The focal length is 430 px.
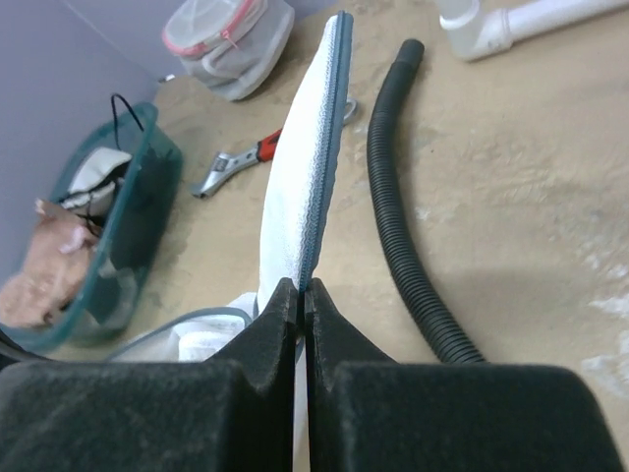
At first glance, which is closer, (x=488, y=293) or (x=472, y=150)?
(x=488, y=293)

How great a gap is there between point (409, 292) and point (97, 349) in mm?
441

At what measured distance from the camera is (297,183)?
138 mm

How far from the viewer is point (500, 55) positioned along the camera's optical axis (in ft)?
1.242

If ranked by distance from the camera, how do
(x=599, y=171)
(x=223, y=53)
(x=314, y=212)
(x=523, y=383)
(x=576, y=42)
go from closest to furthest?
(x=523, y=383) < (x=314, y=212) < (x=599, y=171) < (x=576, y=42) < (x=223, y=53)

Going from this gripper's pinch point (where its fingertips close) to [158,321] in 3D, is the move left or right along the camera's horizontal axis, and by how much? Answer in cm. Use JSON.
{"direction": "left", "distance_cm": 18.0}

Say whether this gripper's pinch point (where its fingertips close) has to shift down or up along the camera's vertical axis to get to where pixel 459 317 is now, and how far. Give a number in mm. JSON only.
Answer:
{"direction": "down", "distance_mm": 38}

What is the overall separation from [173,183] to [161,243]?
3.79 inches

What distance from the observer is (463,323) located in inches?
11.46

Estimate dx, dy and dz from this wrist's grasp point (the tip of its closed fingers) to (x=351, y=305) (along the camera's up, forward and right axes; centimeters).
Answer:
(-3.9, 20.2, 3.5)

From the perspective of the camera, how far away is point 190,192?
0.562 m

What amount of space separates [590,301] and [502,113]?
16.9 cm

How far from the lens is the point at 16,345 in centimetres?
32.7

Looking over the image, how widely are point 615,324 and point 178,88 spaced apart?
767 mm

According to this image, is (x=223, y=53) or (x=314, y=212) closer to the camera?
(x=314, y=212)

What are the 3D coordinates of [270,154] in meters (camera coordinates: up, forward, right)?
(0.094, 0.497, -0.051)

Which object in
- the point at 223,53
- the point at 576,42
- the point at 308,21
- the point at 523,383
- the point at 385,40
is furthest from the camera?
the point at 308,21

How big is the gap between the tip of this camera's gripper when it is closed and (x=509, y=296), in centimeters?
19.0

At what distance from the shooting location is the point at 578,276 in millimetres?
264

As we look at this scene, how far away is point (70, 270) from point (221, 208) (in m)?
0.200

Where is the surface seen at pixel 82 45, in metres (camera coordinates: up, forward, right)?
(0.356, 0.789, -0.436)

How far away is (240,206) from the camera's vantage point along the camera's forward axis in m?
0.505

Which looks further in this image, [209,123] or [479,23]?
[209,123]

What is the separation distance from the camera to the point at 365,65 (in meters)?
0.488

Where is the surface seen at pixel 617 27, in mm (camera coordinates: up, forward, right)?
(157, 325, 228)

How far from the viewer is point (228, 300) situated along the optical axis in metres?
0.441

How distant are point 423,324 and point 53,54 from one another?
804mm
